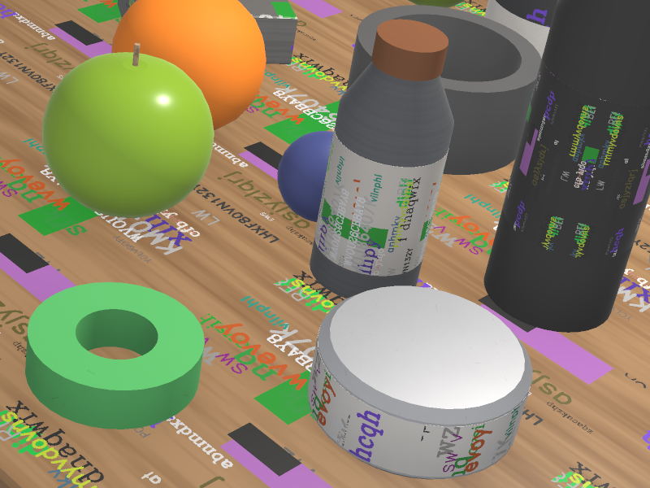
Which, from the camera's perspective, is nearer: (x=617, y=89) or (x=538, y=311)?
(x=617, y=89)

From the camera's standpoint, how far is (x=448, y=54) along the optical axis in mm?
819

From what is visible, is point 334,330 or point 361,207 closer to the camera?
point 334,330

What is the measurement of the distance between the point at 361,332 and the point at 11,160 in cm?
22.1

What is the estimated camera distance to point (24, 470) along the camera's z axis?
535mm

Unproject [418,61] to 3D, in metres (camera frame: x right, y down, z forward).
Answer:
(0.038, -0.074, 0.601)

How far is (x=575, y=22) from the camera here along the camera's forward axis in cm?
59.4

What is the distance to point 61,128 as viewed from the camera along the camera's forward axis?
0.645 meters

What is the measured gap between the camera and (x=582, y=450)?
59.4 cm

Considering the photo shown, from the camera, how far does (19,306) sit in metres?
0.614

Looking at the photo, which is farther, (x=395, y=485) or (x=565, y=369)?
(x=565, y=369)

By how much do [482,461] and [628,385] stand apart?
102 millimetres

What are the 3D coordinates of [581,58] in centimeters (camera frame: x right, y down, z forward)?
(10.3, -7.4, 59.5)

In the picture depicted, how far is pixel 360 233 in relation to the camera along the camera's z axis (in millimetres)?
637

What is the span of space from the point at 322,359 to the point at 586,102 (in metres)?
0.151

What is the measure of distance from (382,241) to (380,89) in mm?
68

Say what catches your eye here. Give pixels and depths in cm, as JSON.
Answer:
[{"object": "bottle", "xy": [385, 164], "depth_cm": 61.7}]

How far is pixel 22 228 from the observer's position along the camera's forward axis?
2.170 feet
